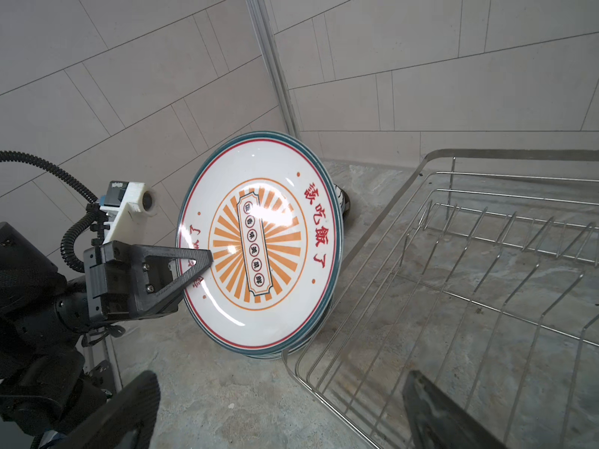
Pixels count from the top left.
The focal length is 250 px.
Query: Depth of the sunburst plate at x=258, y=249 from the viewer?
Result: I'd estimate 8.7 in.
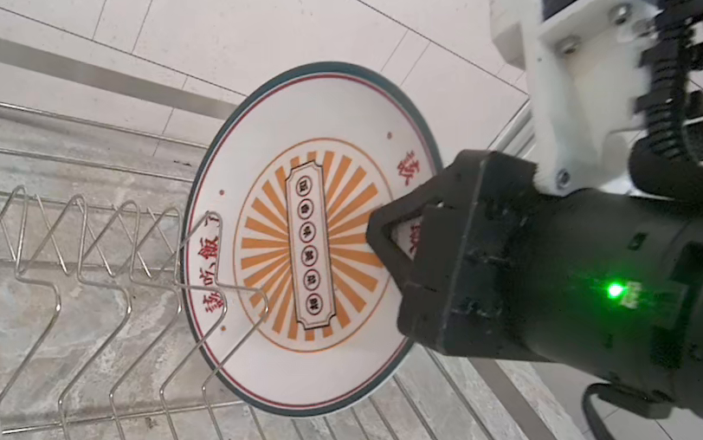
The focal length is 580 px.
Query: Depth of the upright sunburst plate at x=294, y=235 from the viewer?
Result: I'd estimate 13.1 in.
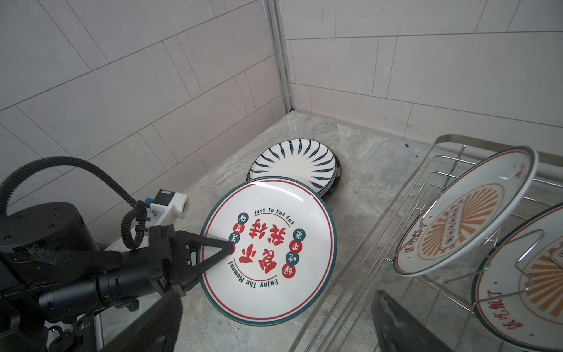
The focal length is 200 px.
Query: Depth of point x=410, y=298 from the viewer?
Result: I'd estimate 11.0 in.
